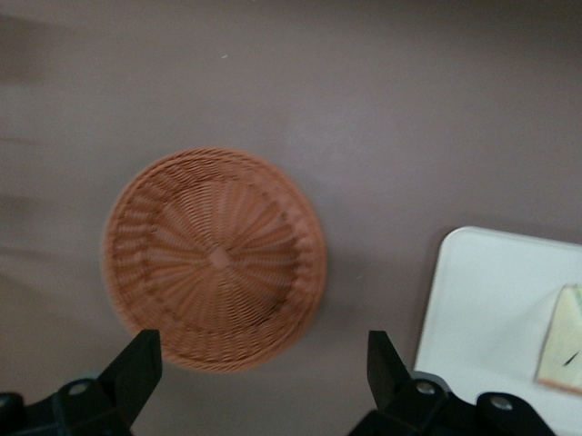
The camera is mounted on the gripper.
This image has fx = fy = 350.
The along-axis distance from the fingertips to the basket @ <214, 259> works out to 326 millimetres.
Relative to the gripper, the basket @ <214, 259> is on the left.
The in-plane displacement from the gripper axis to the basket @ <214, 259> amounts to 97 millimetres to the left and 53 millimetres down.
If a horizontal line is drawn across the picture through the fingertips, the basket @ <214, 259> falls above it.
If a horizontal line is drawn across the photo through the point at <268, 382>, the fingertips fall above it.
